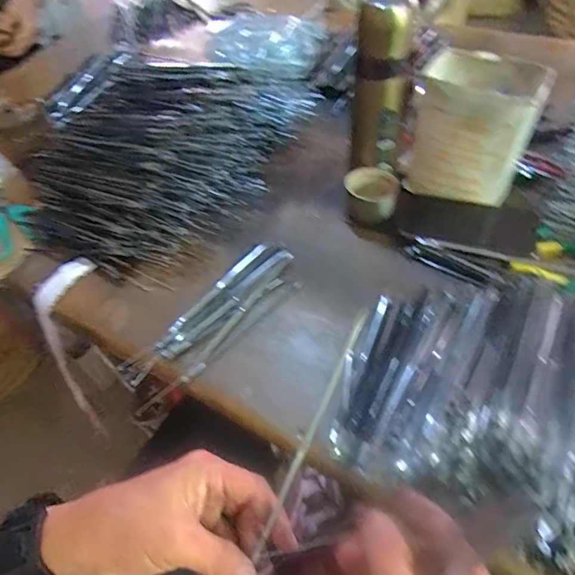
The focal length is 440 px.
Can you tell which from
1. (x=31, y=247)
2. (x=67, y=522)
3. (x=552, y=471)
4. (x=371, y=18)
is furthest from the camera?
(x=31, y=247)

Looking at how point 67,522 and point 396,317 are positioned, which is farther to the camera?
point 396,317

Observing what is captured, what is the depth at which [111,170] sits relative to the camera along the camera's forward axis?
545 mm

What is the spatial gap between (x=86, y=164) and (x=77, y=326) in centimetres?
20.4

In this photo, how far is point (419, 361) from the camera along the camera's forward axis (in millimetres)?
417

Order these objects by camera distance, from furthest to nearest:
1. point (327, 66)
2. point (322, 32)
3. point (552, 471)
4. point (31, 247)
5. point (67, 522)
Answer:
1. point (322, 32)
2. point (327, 66)
3. point (31, 247)
4. point (552, 471)
5. point (67, 522)

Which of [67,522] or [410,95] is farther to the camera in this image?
[410,95]

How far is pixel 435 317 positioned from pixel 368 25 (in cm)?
31.0

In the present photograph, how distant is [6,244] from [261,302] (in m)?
0.365

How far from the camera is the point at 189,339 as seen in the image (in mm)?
483

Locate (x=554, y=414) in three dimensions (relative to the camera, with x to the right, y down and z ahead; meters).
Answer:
(0.202, 0.097, 0.336)

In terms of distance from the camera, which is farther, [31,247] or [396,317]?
[31,247]

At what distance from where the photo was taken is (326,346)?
0.474 m

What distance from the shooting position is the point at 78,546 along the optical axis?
25.2cm

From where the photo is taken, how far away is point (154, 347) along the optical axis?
0.476 metres

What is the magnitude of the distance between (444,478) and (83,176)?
535 millimetres

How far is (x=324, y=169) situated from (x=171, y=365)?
0.342m

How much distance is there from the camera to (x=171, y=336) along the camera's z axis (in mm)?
482

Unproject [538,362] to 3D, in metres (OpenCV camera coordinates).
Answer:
(0.210, 0.062, 0.369)

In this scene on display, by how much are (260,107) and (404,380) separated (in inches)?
15.96

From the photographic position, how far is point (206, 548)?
0.851 ft

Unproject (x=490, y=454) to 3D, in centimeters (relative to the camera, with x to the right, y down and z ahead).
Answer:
(15.0, 12.3, 32.8)

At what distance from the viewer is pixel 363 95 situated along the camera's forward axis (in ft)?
1.658
